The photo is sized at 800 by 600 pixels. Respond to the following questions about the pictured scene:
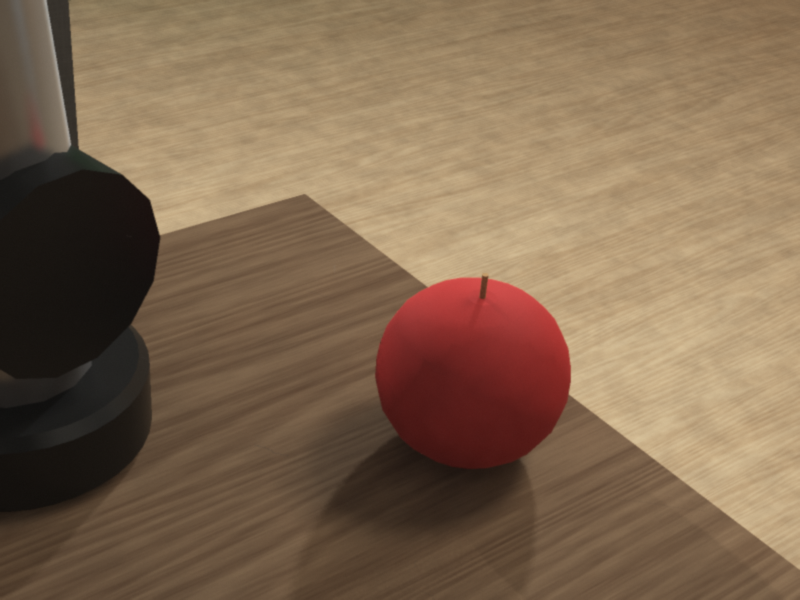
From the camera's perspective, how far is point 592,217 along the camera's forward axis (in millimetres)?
2394

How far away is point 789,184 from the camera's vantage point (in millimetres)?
2564

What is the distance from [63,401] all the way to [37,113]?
11.4 centimetres

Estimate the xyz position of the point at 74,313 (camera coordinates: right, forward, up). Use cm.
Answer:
(-11.4, 45.6, -0.5)

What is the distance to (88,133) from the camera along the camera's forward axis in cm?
252.9

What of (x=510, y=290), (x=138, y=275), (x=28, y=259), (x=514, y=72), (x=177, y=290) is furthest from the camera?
(x=514, y=72)

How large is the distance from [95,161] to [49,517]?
5.26 inches

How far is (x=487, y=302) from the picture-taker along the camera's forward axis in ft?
1.615

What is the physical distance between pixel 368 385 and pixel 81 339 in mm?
141

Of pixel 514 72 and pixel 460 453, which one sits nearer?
pixel 460 453

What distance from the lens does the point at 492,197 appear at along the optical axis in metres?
2.431

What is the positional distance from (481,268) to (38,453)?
5.824 feet

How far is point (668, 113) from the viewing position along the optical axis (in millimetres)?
2804

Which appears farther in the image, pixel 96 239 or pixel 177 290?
pixel 177 290

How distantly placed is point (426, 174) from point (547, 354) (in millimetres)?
2017

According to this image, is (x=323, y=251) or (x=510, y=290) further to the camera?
(x=323, y=251)

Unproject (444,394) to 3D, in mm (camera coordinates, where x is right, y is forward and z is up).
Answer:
(16, 479, -35)

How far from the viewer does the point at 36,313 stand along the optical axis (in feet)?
1.451

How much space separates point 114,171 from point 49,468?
0.112 m

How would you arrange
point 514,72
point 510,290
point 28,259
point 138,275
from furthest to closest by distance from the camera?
point 514,72, point 510,290, point 138,275, point 28,259

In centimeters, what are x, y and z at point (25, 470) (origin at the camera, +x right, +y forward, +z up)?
(-13.4, 46.7, -6.1)

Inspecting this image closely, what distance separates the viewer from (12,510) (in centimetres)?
47.6

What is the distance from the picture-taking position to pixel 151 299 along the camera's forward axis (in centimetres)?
60.4
